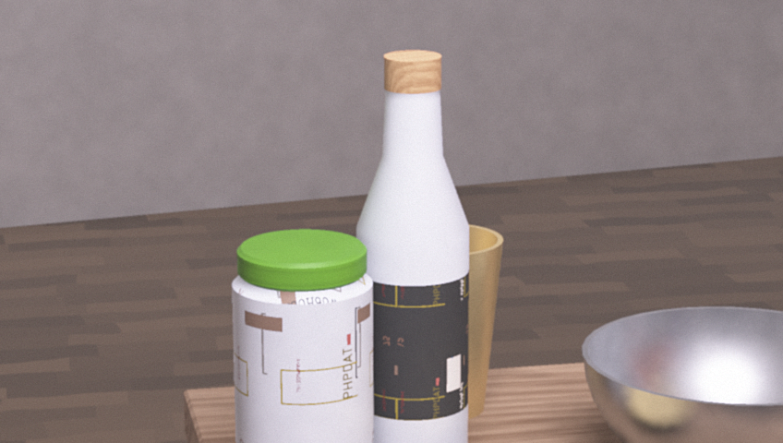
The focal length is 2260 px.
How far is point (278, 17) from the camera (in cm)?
425.8
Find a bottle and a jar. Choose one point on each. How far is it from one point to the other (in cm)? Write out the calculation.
Bottle: pixel (416, 266), depth ≈ 117.5 cm
Jar: pixel (303, 339), depth ≈ 113.9 cm
Difference in the image plane ≈ 6.8 cm
Depth difference = 117.5 - 113.9 = 3.6 cm
Straight-line distance = √(difference in the image plane² + depth difference²) = √(6.8² + 3.6²) = 7.7 cm
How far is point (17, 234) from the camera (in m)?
4.140
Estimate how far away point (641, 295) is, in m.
3.770
